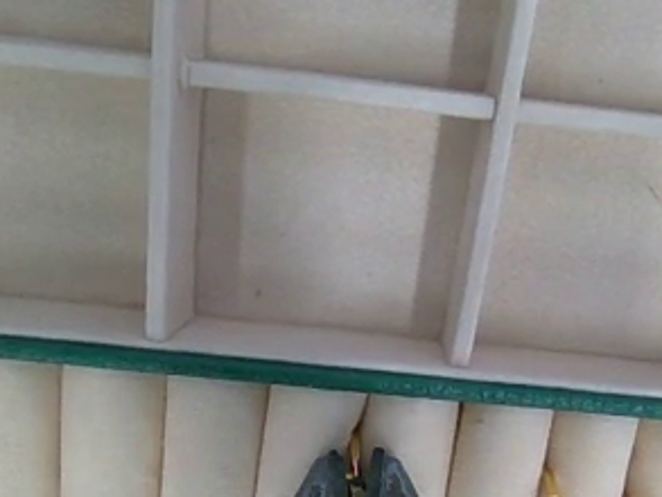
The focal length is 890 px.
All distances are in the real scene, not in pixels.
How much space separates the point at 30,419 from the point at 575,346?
0.093 m

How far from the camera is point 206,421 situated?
143 millimetres

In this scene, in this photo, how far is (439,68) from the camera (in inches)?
5.92

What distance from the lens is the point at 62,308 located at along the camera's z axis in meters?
0.149

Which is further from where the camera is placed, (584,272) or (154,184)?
(584,272)

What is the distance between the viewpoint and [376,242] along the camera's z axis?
15.3 cm

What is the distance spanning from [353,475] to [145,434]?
0.034 metres

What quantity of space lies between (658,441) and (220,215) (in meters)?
0.083

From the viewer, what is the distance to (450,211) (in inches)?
6.04

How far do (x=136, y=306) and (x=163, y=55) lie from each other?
0.044m

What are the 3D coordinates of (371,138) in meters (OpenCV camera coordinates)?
(0.007, -0.018, 0.151)

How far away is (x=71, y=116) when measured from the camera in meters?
0.150

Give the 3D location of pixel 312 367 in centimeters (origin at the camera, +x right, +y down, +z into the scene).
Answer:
(-0.3, 1.9, 13.8)

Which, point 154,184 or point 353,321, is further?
point 353,321

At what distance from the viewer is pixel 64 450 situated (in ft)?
0.470

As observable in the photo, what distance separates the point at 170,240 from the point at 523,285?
0.200ft

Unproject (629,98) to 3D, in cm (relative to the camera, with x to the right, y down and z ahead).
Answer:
(5.1, -2.5, 15.1)

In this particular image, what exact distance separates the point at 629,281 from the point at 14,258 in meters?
0.106

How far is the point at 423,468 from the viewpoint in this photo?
0.472 ft

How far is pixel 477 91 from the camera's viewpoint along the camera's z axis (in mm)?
151
